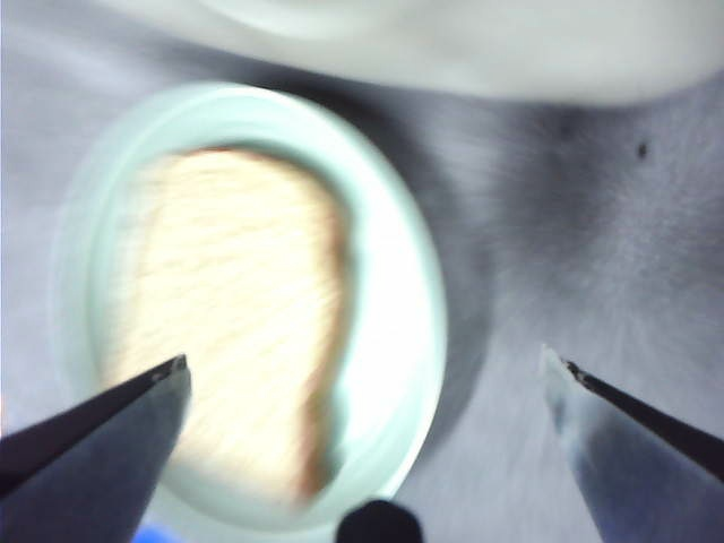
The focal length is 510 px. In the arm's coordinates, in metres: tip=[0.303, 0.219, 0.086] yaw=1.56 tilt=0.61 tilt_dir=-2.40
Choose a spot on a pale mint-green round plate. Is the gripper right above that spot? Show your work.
Pale mint-green round plate: at (388, 384)
Where the gripper would land: (452, 347)
Offset right in the picture ≈ -0.028 m
Offset up in the picture ≈ -0.017 m
Picture right, in the arm's axes = (cos(yaw), sin(yaw)) = (cos(1.56), sin(1.56)) = (0.011, 1.000)
Picture up, in the arm's axes = (-sin(yaw), cos(yaw)) = (-1.000, 0.011)
Move = offset right × picture right + offset up × picture up = -0.028 × (0.011, 1.000) + (-0.017) × (-1.000, 0.011) = (0.017, -0.028) m
Goal = tip + move = (0.303, 0.219) + (0.017, -0.028) = (0.320, 0.191) m
Distance to move = √(0.017² + (-0.028)²) = 0.033 m
Lined up (within 0.02 m)? 0.033 ≥ 0.02, so no
